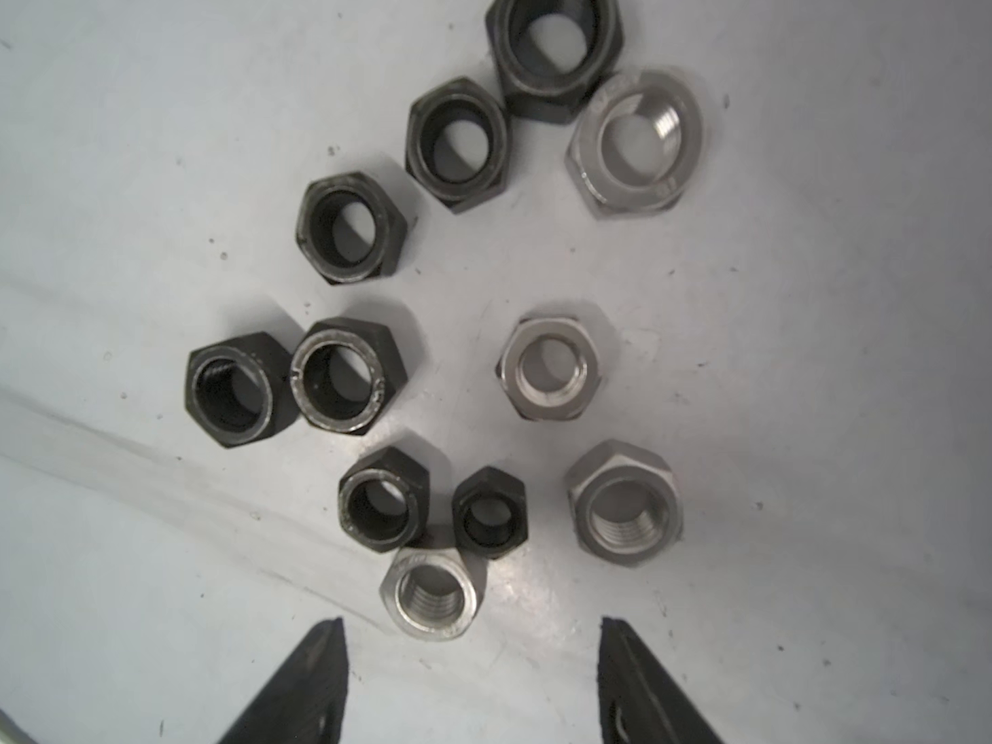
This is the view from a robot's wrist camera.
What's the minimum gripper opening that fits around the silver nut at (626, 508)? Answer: 2.3 centimeters wide.
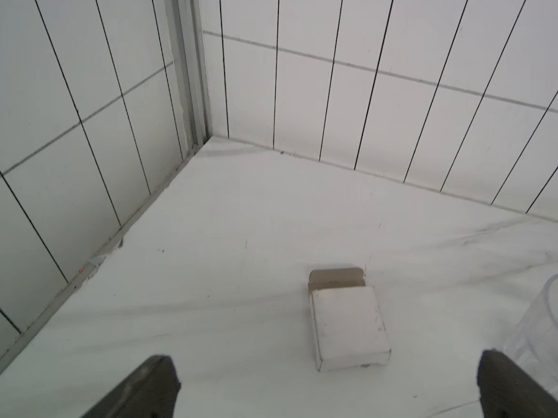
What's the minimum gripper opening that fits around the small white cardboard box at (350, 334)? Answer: 6.1 centimeters wide.
